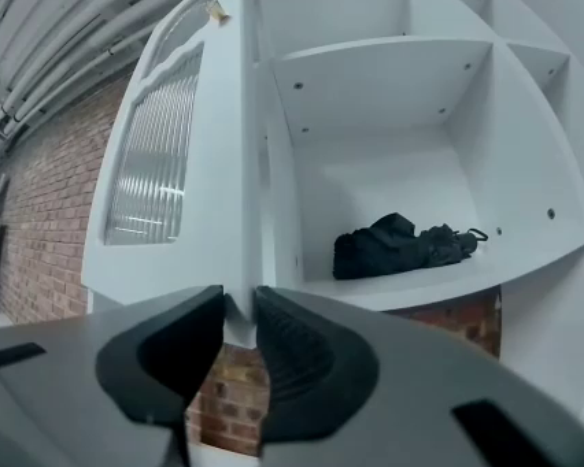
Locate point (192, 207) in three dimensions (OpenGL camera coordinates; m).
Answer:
(-0.068, 0.016, -0.131)

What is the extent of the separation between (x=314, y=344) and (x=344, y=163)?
0.437 m

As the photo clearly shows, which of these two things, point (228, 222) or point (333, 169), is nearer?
point (228, 222)

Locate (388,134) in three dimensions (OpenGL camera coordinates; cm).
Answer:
(23.5, 21.6, -44.6)

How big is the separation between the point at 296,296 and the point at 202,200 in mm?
85

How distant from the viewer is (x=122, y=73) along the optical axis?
0.766 m

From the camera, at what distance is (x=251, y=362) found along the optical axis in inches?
19.25

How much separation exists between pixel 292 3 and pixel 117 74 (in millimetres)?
1319

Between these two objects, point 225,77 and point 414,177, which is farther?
point 414,177

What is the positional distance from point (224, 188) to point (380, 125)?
0.434 meters

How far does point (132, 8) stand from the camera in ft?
1.480

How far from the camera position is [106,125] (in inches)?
27.11

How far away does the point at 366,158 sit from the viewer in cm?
44.8

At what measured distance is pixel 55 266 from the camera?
60.2cm

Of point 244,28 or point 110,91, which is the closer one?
point 244,28

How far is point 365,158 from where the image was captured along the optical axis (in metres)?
0.449

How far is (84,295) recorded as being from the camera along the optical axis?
22.11 inches

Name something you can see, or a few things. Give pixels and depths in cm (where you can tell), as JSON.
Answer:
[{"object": "white cabinet door", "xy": [162, 167]}, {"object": "black bag", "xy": [400, 245], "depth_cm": 33.9}]
